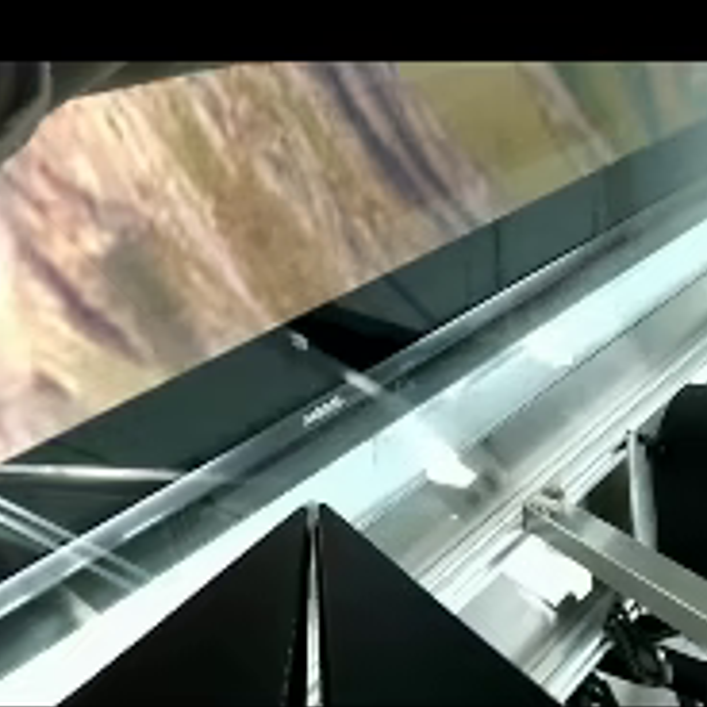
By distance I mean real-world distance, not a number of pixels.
Say how far the spot at pixel (705, 620) is from the spot at pixel (267, 390).
Answer: 22.6 cm
I'd like the distance from the camera to the spot at pixel (386, 228).
Answer: 47.2 cm
Tell me how far into the scene the spot at pixel (351, 486) sits, measured from the camera.
Answer: 45.1 cm
Give me the depth of the spot at pixel (705, 620).
Answer: 42.4 cm
Can you tell how far the spot at pixel (267, 390) is from the camera?
Answer: 42.6 cm
What's the camera depth reading for the spot at pixel (128, 559)?
Answer: 37.2 cm
is the spot at pixel (190, 320) closer than 90 cm to the camera
Answer: yes
